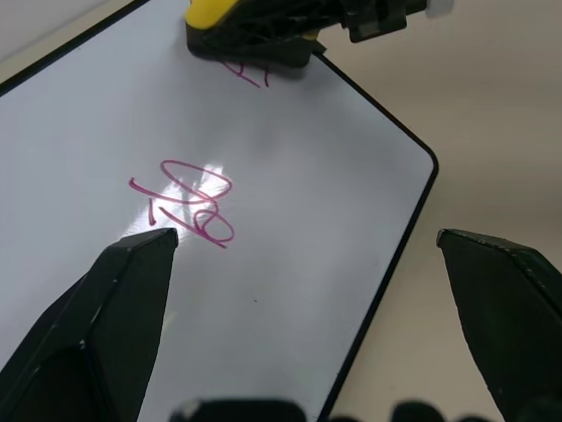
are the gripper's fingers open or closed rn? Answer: open
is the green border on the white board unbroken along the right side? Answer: The border's black, not green
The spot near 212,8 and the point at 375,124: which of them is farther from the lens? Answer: the point at 375,124
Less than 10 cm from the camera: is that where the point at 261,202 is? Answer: no
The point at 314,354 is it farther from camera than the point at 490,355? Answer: yes
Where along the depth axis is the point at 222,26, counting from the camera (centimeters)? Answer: ~18.9 cm
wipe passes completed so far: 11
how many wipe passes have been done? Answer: 11 wipe passes have been completed so far.
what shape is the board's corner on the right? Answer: It's a rounded corner.
